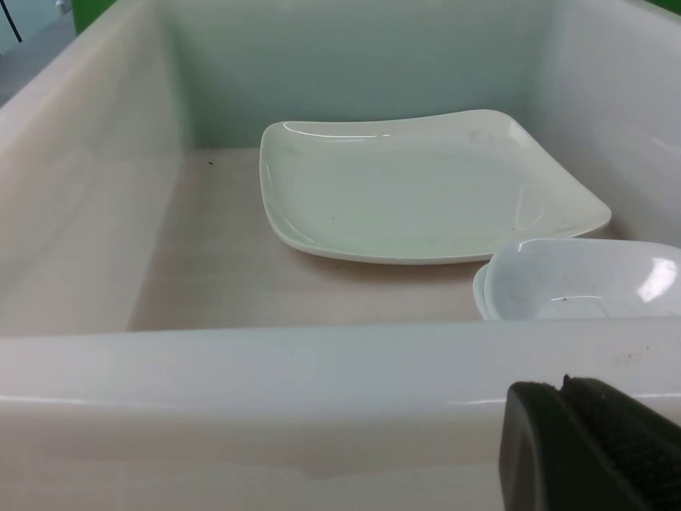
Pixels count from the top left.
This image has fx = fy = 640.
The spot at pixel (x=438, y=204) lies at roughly 19in from the camera.
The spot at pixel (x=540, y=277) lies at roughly 15in from the camera.
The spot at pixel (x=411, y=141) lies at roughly 23in from the camera.
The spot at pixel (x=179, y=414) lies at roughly 5in from the camera.
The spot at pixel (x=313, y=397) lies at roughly 5in from the camera.
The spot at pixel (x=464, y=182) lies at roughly 20in from the camera.
